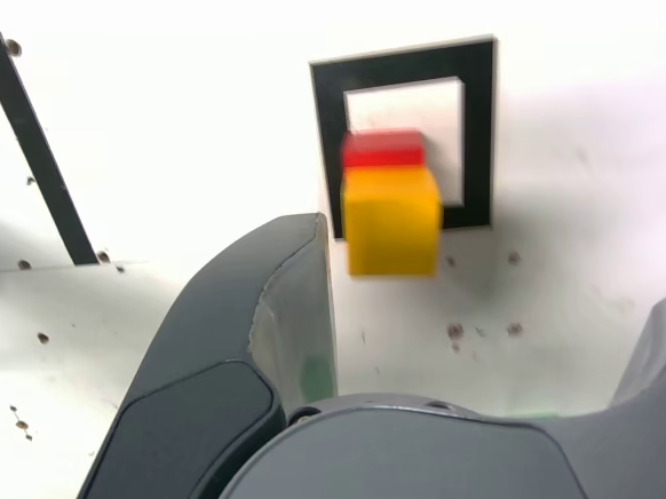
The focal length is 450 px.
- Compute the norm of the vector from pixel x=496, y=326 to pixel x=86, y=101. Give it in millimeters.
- 296 mm.
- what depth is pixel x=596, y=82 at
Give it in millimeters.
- 234 mm.
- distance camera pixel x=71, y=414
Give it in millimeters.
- 385 mm.
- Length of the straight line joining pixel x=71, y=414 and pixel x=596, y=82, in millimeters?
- 462 mm.
